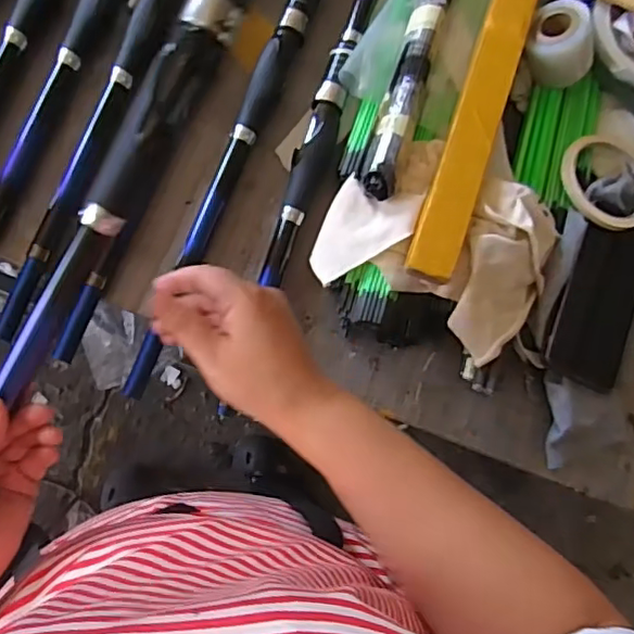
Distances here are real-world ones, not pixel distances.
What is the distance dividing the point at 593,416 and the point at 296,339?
13.25 inches

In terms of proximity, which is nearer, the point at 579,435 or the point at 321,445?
the point at 321,445

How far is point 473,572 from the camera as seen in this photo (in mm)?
344

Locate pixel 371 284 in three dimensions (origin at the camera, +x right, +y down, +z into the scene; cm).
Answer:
(4.4, -2.6, 53.3)

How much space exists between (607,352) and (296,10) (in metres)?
0.413

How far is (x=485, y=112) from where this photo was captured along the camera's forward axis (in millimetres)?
548

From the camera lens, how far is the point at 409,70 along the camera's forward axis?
21.73 inches

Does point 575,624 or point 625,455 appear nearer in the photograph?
point 575,624

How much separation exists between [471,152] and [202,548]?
1.249 ft

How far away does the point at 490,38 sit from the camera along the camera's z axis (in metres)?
0.570

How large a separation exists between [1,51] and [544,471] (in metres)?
0.604

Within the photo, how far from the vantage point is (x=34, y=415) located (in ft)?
1.142

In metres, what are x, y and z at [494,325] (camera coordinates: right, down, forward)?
(0.146, 0.008, 0.542)

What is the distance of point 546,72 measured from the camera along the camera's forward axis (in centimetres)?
59.4

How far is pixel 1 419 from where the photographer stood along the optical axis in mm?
334

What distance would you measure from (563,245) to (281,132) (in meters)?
0.267

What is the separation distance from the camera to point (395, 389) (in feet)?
1.853

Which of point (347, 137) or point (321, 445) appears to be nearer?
point (321, 445)

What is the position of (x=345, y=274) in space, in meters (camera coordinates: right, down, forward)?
(0.023, -0.036, 0.540)

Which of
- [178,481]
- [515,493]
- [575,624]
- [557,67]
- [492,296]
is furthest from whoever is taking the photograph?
[515,493]

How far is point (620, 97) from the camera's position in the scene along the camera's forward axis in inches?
25.54

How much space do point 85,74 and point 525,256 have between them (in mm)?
406

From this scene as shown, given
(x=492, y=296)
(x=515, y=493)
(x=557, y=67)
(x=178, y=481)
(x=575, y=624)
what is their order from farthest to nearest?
(x=515, y=493) > (x=178, y=481) > (x=557, y=67) > (x=492, y=296) > (x=575, y=624)
